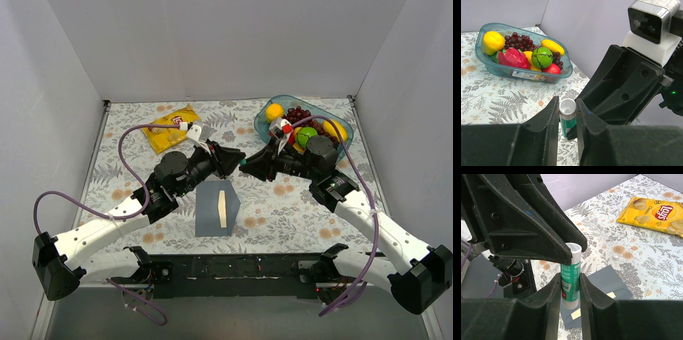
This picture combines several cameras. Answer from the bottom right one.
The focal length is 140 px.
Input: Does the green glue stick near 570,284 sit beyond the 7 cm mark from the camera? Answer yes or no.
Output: Yes
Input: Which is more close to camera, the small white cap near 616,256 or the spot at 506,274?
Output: small white cap near 616,256
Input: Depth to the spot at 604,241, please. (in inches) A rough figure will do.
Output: 21
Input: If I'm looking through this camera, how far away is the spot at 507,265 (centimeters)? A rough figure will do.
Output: 47
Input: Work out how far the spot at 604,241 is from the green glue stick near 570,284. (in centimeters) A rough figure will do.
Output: 44
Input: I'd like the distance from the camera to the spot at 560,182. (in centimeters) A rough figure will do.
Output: 67
